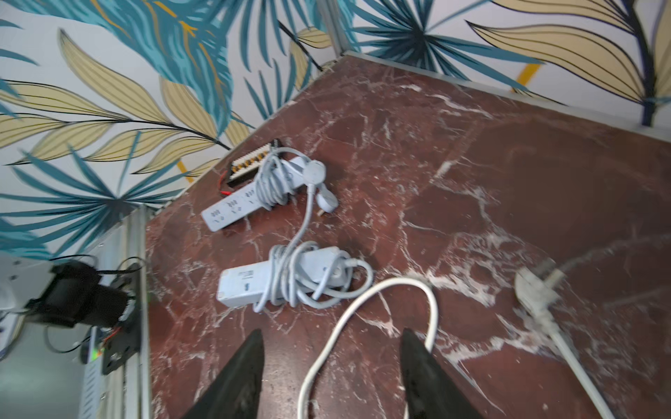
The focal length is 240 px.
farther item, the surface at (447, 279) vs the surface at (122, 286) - The surface at (122, 286).
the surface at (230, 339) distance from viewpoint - 35.0cm.
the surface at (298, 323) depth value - 32.4cm.
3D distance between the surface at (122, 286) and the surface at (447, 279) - 61.5cm.
